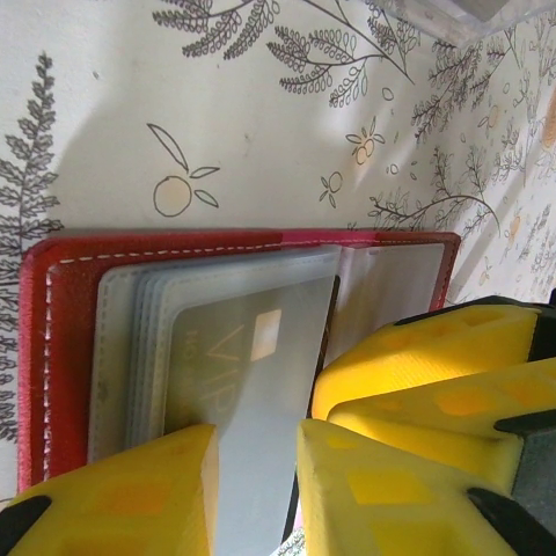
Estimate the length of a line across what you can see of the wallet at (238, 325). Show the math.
Physical size: about 5.5 cm
Edge pixels: (238, 231), (238, 461)
Size in the image = 461 - 231 = 230 px
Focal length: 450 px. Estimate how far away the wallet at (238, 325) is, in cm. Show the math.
Distance = focal length * physical size / size in the image = 450 * 5.5 / 230 = 10.8 cm
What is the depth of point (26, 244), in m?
0.069
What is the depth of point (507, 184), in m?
0.224
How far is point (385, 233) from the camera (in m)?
0.139
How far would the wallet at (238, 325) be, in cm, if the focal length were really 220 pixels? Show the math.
Distance = focal length * physical size / size in the image = 220 * 5.5 / 230 = 5.3 cm
